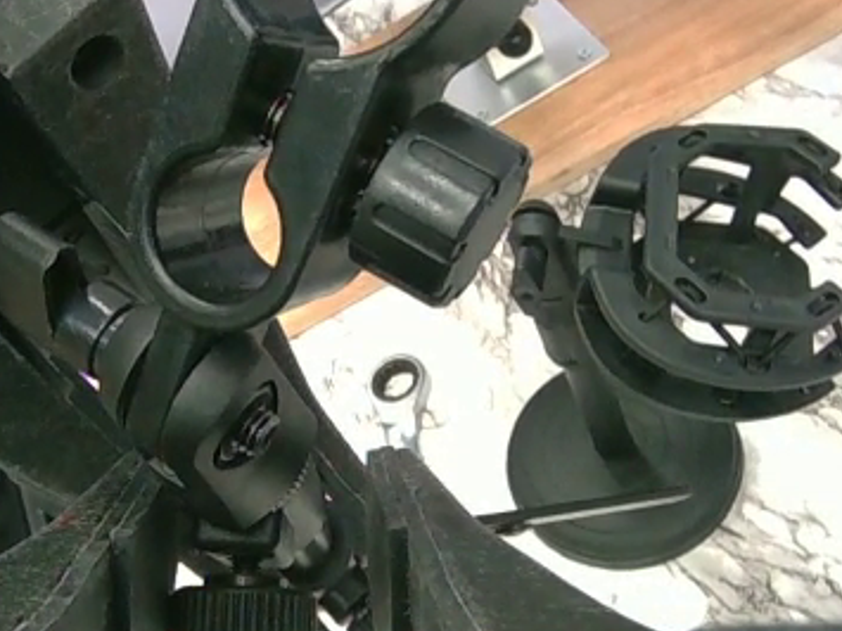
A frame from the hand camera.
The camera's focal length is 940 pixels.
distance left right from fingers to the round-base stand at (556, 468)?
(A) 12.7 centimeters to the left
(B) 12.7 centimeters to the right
B

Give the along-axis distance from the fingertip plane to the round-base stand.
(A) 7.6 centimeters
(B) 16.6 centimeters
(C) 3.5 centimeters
B

